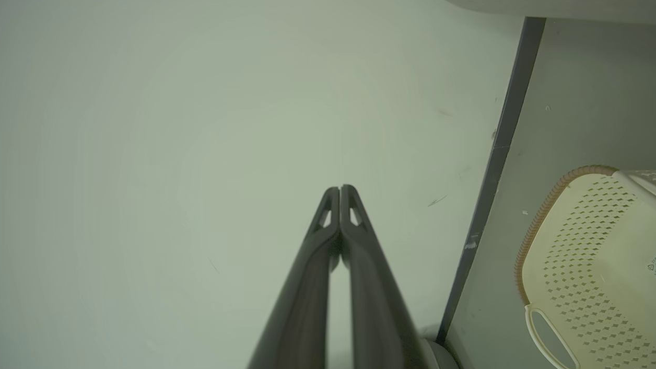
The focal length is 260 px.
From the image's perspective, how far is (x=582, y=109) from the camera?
16.59 inches

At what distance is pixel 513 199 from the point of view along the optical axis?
0.618 meters

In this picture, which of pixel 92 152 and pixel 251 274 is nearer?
pixel 92 152

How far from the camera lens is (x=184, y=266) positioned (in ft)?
2.255

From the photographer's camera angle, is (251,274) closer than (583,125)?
No

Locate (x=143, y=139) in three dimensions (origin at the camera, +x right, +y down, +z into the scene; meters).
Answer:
(-0.363, -0.089, 0.498)

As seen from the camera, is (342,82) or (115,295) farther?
(115,295)

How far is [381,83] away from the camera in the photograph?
515 millimetres

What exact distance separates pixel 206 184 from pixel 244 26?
0.339 metres

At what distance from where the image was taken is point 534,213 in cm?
56.2

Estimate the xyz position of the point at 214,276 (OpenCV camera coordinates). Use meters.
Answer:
(-0.316, 0.255, 0.714)

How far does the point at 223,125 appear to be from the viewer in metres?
0.517

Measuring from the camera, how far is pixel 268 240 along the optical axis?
27.06 inches

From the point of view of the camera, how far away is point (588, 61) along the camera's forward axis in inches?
15.64

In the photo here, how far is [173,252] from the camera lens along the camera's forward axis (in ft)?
2.172

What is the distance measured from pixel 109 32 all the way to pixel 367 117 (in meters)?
0.474

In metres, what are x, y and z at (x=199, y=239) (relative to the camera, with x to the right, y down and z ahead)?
(-0.333, 0.142, 0.664)

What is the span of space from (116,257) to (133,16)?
55.6cm

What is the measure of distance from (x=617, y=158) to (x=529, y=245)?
187 mm

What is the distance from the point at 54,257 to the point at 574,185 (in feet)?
3.407

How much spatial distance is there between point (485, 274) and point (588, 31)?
25.58 inches
